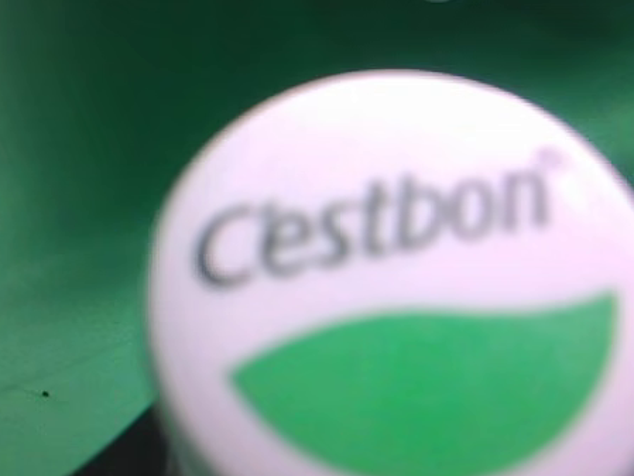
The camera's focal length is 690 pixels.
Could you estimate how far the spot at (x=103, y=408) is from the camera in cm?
38.9
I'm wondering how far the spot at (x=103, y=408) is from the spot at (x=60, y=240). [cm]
11.0
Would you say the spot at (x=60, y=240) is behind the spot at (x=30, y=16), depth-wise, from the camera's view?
No.
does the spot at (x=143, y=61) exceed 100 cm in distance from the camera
No.
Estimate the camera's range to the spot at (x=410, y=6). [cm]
49.7
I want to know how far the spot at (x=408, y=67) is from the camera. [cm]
47.4
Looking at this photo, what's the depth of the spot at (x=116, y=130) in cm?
46.5
